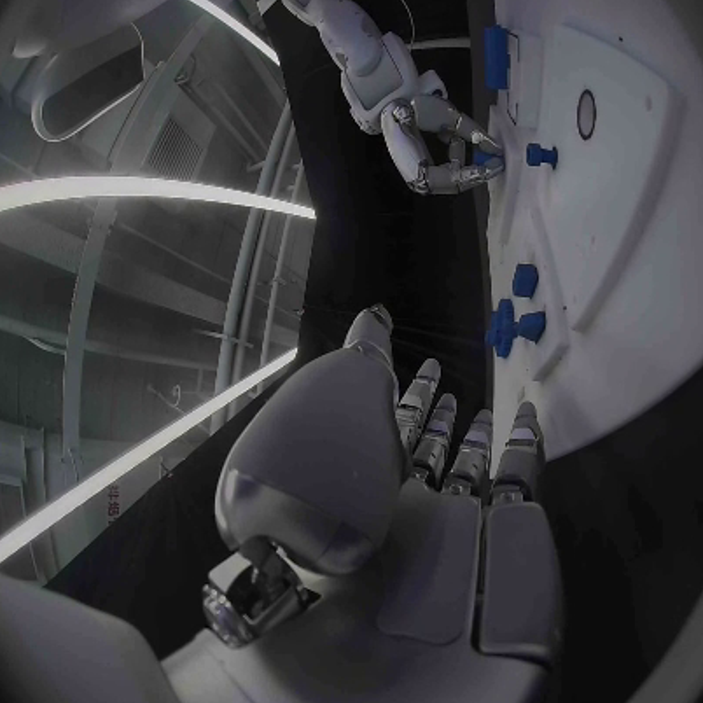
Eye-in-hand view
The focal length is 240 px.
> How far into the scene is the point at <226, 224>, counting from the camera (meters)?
Roughly 2.31 metres
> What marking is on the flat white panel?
It has a grey oval with a dark outline.
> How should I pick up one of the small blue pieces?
Pinch it gently between the fingertips and lift it without knocking the pieces near it.
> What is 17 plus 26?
17 plus 26 is 43.
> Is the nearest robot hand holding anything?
No, the nearest hand is open and empty.
